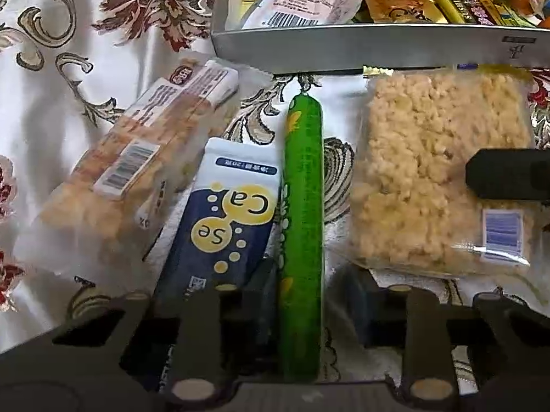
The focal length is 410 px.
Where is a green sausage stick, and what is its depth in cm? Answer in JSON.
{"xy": [302, 167], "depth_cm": 17.1}
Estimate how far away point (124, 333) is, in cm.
7.4
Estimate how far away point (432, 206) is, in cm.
15.1
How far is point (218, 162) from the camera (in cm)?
18.4
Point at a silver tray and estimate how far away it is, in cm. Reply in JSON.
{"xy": [320, 48], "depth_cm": 22.6}
